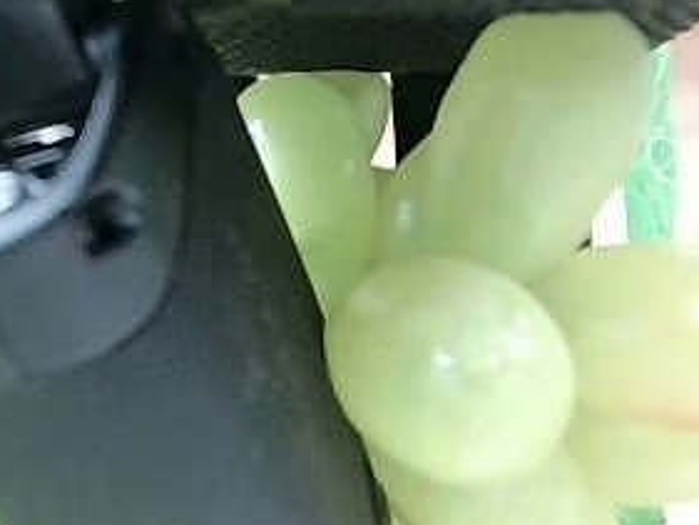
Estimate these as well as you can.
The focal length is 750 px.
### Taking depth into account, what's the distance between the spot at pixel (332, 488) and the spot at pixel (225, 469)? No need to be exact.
15 millimetres

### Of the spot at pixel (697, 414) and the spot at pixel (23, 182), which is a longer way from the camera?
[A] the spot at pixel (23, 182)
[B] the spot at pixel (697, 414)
B

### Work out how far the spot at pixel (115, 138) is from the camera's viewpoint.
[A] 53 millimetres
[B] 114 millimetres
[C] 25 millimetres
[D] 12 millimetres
A

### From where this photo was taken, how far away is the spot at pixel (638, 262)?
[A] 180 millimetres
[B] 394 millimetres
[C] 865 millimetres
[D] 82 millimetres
D

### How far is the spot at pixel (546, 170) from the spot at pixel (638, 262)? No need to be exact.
16 millimetres

